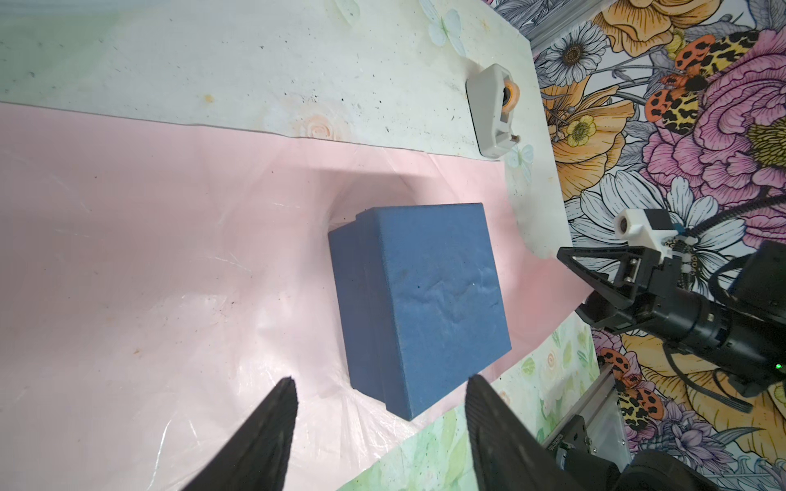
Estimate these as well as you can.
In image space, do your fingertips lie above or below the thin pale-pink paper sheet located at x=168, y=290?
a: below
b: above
a: below
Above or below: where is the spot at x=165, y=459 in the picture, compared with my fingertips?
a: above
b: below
b: below
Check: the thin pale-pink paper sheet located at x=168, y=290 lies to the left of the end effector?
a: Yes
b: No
a: Yes
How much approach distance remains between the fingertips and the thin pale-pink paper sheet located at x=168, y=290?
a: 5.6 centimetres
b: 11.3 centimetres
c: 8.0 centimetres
c: 8.0 centimetres
